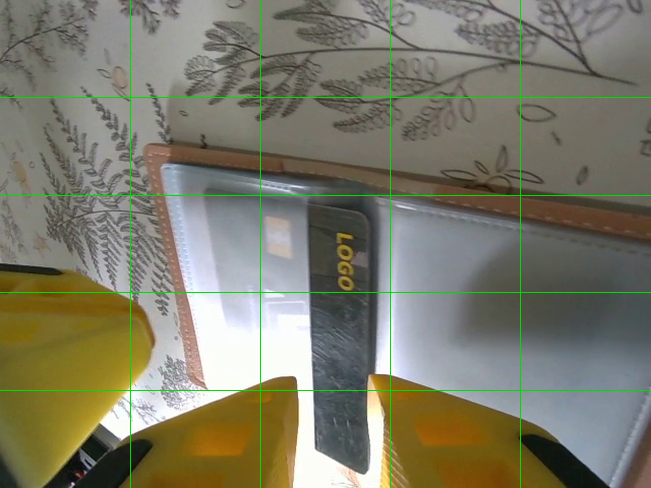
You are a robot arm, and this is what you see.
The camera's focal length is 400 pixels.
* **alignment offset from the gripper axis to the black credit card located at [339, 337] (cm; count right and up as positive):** (+0.2, +0.2)
